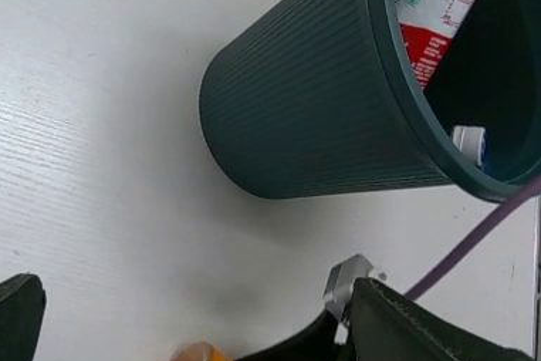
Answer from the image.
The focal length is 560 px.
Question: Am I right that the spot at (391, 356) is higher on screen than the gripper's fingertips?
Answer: no

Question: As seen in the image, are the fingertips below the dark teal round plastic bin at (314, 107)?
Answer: yes

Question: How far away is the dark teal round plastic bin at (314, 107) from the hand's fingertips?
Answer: about 0.250 meters

